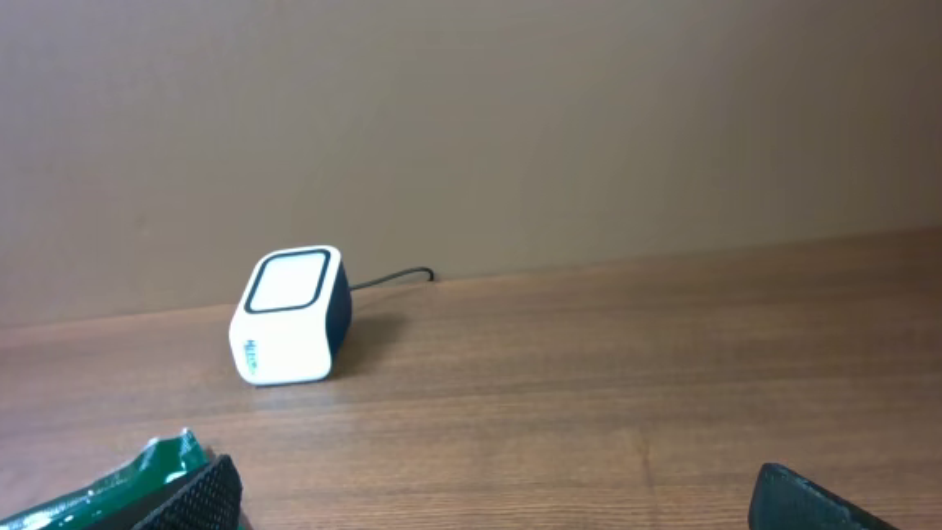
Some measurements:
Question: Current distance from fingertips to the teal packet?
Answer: approx. 39.1 centimetres

